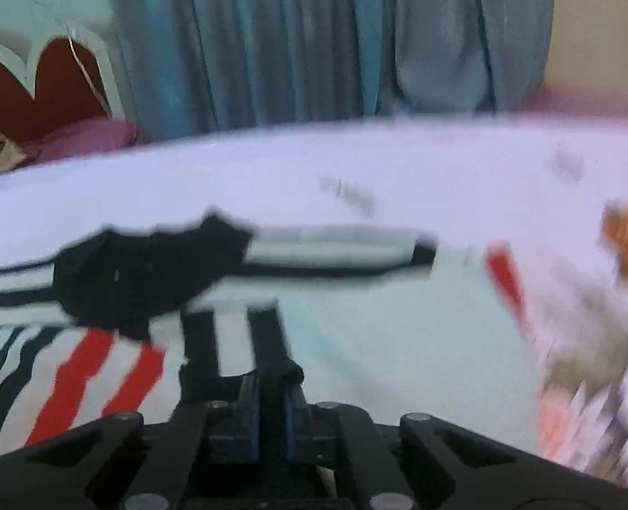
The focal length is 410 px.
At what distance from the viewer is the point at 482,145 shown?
1.238 feet

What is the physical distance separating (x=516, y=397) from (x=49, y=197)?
45.2 cm

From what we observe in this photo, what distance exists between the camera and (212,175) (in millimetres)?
371

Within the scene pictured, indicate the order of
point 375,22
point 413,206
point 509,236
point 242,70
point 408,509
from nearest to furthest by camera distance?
1. point 408,509
2. point 509,236
3. point 413,206
4. point 375,22
5. point 242,70

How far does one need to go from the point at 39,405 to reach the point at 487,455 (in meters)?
0.20

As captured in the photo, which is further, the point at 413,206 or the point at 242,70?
the point at 242,70

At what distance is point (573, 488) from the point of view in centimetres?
5.3

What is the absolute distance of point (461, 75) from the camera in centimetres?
122.5

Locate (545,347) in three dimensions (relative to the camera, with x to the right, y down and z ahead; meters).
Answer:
(0.130, 0.048, 0.200)

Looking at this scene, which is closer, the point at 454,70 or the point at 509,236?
the point at 509,236

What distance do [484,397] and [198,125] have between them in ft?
4.70

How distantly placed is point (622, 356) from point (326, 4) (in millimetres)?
1337

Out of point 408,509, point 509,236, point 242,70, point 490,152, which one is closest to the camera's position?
point 408,509

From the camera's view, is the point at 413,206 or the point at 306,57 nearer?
the point at 413,206

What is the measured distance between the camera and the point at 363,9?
1.16 meters

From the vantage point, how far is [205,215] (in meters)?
0.30

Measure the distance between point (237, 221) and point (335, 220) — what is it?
0.236ft

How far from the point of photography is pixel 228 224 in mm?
291

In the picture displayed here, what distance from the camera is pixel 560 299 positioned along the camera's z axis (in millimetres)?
224

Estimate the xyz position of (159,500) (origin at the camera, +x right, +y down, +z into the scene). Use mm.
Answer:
(-23, 37, 52)

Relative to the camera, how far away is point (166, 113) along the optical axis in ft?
4.53

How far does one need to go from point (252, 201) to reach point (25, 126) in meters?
1.64

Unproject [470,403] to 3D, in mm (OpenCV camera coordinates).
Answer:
(71, 64, 167)
